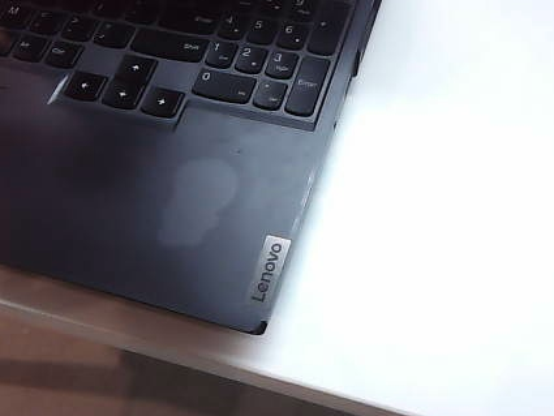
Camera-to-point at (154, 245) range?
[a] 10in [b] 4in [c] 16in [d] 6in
a
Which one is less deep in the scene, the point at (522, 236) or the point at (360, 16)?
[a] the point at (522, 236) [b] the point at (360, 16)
a
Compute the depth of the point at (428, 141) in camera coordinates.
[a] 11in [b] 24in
a
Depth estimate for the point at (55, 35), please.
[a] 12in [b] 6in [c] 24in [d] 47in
a
